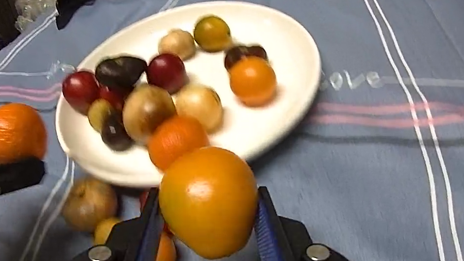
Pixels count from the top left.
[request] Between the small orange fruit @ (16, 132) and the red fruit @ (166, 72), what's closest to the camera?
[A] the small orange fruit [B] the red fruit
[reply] [A]
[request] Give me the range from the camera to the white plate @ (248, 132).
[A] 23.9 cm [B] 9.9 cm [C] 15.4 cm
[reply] [A]
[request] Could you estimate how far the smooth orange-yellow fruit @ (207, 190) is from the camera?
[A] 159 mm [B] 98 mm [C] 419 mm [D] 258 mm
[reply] [B]
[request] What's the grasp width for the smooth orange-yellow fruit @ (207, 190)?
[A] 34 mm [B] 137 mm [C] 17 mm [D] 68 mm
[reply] [A]
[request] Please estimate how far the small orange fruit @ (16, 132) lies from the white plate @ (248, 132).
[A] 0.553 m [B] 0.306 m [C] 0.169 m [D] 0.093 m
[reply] [C]
